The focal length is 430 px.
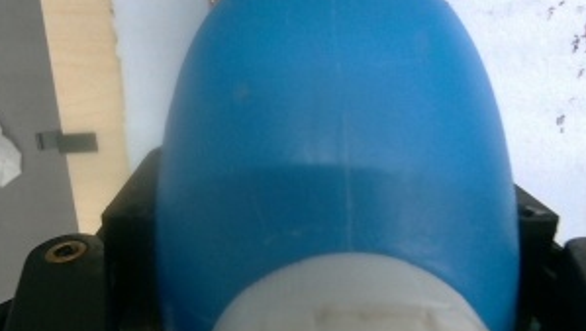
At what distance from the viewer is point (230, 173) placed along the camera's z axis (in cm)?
6.8

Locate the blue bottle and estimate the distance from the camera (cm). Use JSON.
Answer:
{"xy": [334, 108], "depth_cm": 6.8}

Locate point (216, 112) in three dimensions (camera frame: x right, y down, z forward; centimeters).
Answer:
(-1.3, -0.9, 7.1)

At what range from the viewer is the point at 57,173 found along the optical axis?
1.113 meters

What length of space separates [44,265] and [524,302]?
0.084 m

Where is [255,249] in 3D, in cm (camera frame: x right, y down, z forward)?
(-0.6, 1.3, 6.5)

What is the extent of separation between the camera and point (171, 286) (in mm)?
71

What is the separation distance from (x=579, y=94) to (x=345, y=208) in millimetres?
423

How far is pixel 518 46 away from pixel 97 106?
409mm

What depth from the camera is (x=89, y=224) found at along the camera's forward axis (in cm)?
46.6

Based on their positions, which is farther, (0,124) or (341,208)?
(0,124)

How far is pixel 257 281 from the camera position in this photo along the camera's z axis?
6.4cm

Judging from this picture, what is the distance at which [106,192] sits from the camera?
456 millimetres

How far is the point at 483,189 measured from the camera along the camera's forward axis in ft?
0.236

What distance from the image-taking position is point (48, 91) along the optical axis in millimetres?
1051

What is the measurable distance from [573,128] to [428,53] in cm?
40.9

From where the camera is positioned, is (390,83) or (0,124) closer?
(390,83)
